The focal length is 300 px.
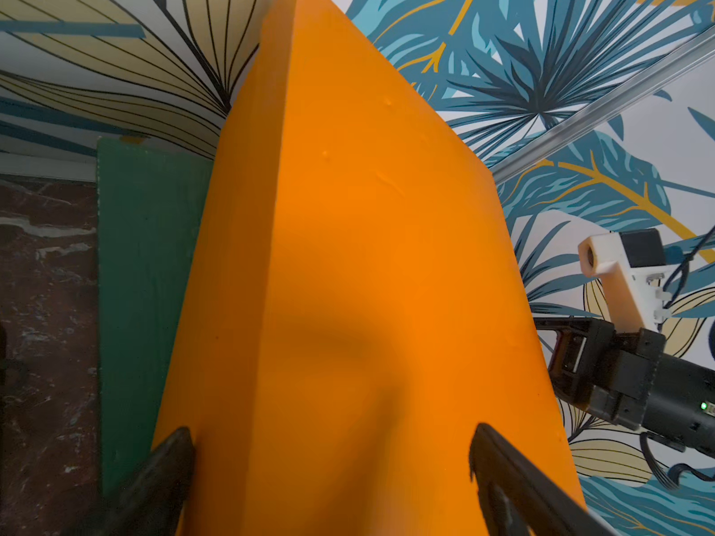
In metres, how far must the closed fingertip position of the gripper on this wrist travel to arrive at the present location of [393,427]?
0.028

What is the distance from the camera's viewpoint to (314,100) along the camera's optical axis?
0.131 meters

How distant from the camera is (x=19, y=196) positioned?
240 mm

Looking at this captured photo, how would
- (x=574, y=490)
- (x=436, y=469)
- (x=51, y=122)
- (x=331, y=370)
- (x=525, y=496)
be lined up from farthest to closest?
(x=51, y=122) > (x=574, y=490) > (x=436, y=469) > (x=331, y=370) > (x=525, y=496)

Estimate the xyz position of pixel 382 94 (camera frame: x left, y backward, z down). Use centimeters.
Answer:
(-1.4, -18.1, -9.7)

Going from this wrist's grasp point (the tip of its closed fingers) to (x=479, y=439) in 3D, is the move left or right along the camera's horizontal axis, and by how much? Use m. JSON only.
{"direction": "right", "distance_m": 0.044}

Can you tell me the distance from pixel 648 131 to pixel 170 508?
771mm

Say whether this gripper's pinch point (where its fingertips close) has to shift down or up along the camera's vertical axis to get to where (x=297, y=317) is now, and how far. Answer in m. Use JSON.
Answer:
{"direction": "up", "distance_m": 0.035}

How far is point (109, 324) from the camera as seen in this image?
164mm

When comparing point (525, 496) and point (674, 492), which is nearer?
point (525, 496)

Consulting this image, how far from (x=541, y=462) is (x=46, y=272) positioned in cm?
40.0

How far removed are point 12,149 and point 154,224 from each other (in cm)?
20.5

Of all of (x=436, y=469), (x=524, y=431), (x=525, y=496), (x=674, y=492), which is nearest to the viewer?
(x=525, y=496)

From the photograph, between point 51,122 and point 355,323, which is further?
point 51,122

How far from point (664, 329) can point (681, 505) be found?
27.9 cm

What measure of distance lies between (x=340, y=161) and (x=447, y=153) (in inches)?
5.04

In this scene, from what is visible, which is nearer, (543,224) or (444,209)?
(444,209)

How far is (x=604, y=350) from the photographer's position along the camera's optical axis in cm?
25.2

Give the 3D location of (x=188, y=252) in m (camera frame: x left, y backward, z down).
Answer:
(0.123, -0.208, -0.011)

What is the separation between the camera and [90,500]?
0.700 feet

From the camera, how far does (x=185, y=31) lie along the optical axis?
22.9 cm

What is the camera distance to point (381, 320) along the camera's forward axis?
124mm

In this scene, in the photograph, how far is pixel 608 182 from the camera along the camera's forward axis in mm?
590

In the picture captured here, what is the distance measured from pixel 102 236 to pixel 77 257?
0.408ft

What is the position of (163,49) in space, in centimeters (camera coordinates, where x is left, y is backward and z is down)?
(16.1, -23.4, -16.9)

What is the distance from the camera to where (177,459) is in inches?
3.12

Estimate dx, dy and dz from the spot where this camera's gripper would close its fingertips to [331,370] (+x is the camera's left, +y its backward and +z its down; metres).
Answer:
(0.001, -0.004, -0.018)
